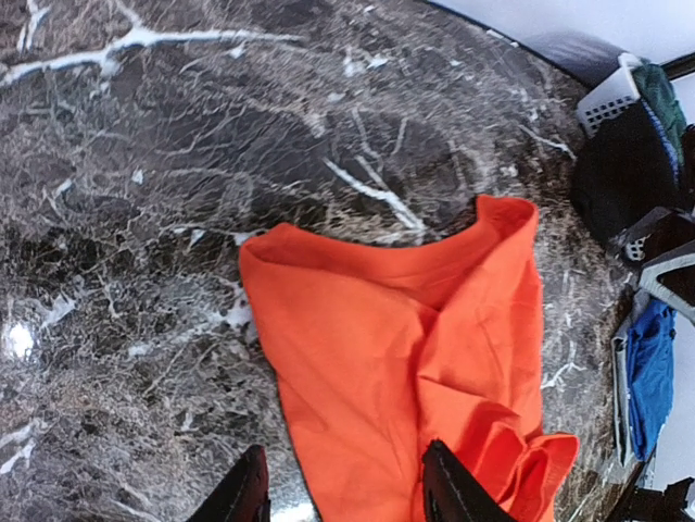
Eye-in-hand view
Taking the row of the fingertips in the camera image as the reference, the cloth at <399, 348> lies above it.
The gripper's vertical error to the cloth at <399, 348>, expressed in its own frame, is 0.034 m down.
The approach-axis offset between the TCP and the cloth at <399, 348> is 0.097 m.
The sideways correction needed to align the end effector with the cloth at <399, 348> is 0.030 m to the right.
